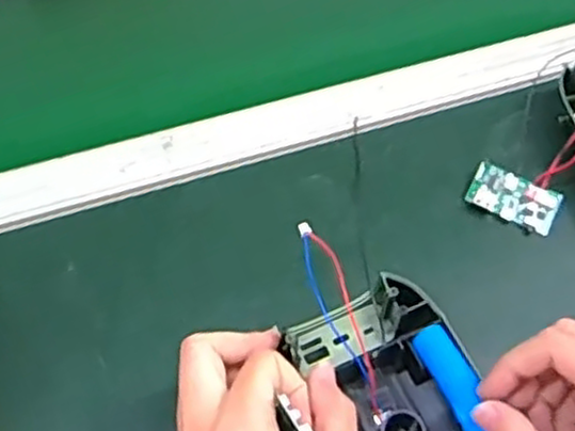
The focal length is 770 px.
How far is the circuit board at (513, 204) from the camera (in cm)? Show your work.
Edge pixels: (470, 181), (556, 218)
Actual size: about 6.0 cm
Apparent size = sqrt((556 - 470)^2 + (218 - 181)^2) = 94 px
Depth = focal length * actual size / apparent size = 770 * 6.0 / 94 = 49.1 cm
